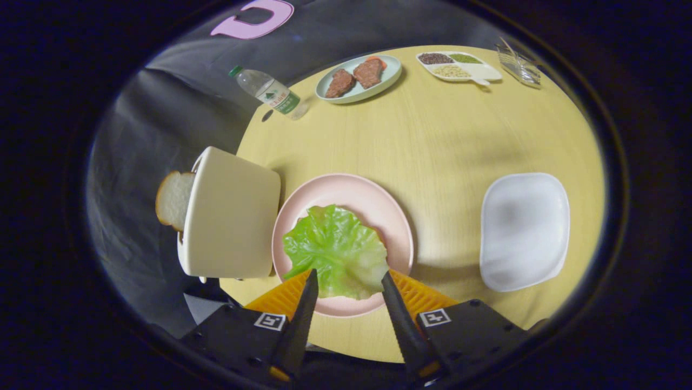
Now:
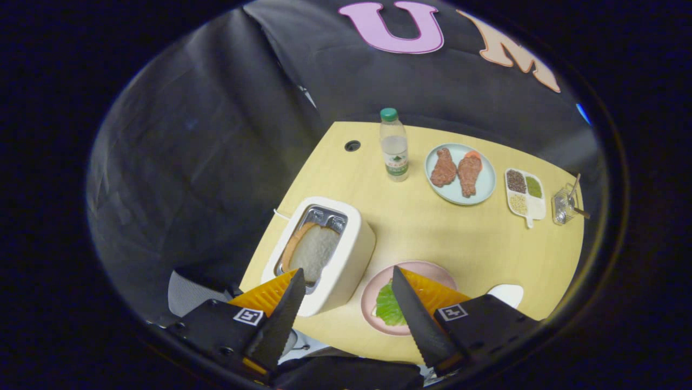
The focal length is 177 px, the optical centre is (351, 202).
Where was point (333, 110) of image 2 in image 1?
[251, 98]
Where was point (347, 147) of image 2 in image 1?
[264, 119]
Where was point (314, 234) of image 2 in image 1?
[175, 180]
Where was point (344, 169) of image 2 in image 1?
[260, 136]
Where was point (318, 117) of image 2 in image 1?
[244, 110]
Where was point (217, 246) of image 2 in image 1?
hidden
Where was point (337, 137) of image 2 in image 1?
[259, 116]
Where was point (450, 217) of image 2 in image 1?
[359, 118]
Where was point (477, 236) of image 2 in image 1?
[407, 121]
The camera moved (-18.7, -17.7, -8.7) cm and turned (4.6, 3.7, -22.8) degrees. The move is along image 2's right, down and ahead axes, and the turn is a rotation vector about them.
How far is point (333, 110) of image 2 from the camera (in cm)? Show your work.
Match in image 1: (251, 98)
Lens distortion: too large to triangulate
Estimated depth ≈ 71.0 cm
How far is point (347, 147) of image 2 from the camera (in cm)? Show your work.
Match in image 1: (264, 119)
Lens distortion: too large to triangulate
Estimated depth ≈ 62.2 cm
